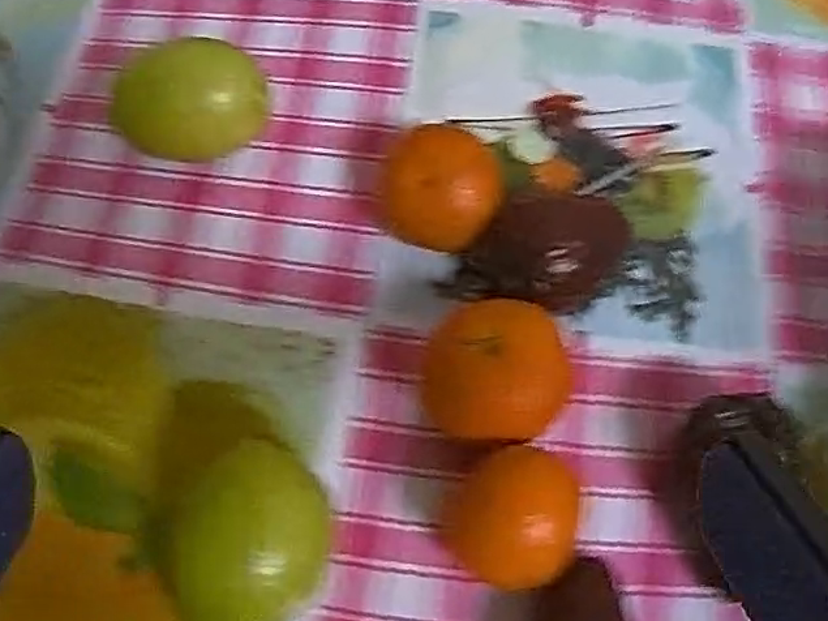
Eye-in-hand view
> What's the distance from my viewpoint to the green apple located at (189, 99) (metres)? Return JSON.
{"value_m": 0.23}
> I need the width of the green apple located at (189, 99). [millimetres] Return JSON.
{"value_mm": 49}
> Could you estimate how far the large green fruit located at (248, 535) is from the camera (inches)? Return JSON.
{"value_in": 7}
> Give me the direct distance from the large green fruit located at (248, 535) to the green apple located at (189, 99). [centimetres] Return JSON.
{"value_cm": 12}
